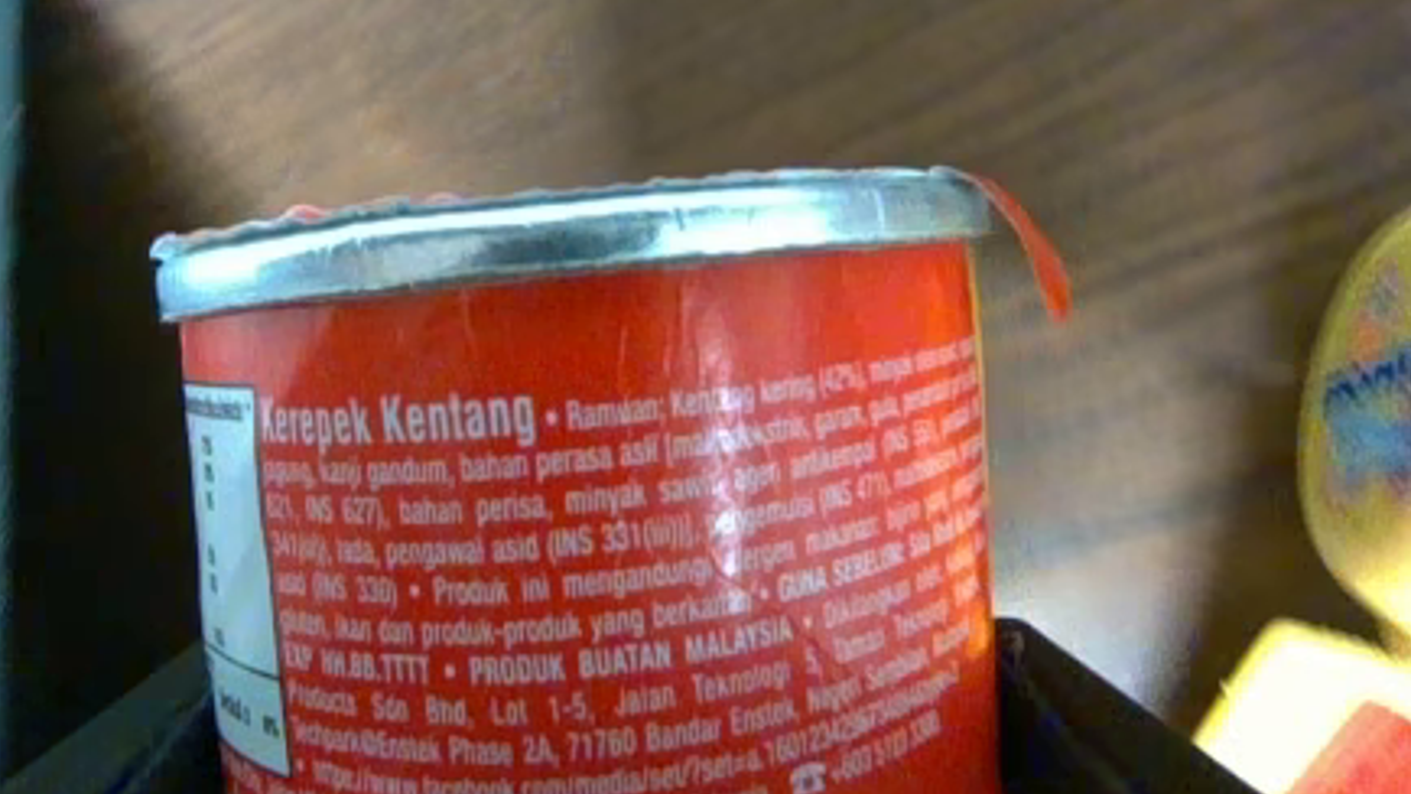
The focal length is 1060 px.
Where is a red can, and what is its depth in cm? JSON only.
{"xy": [586, 421], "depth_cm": 6.2}
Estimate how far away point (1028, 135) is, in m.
0.165
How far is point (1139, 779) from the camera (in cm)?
6.5
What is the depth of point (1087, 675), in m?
0.080
